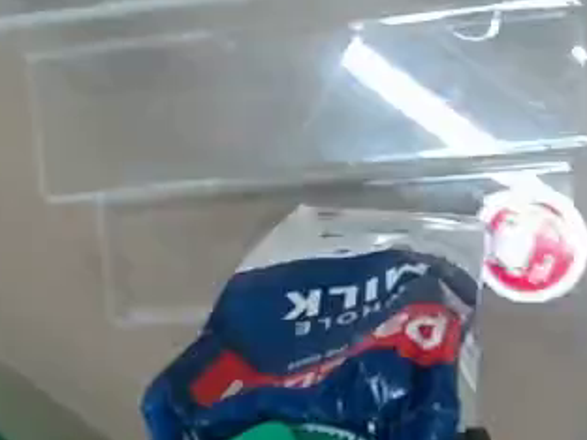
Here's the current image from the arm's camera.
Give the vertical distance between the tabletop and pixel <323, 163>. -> about 0.0 centimeters
